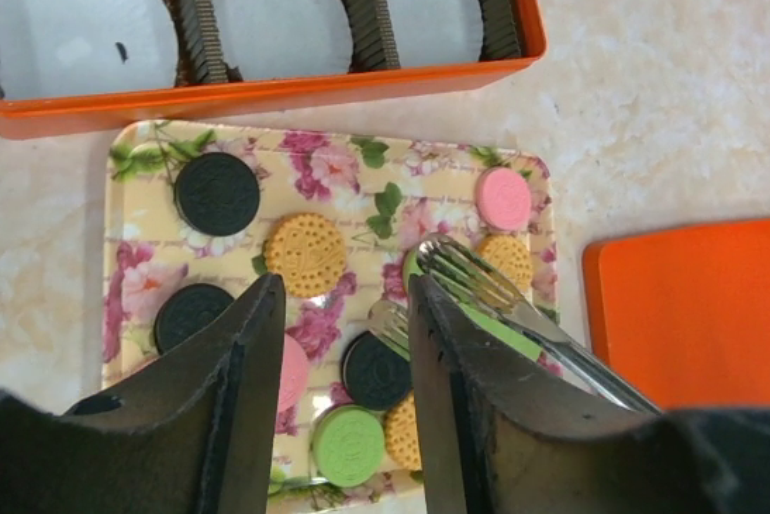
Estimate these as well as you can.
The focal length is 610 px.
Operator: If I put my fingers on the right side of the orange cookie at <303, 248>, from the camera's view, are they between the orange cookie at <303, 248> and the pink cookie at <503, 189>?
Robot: yes
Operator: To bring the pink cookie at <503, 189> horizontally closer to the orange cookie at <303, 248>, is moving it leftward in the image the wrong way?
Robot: no
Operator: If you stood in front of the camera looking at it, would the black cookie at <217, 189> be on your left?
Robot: no
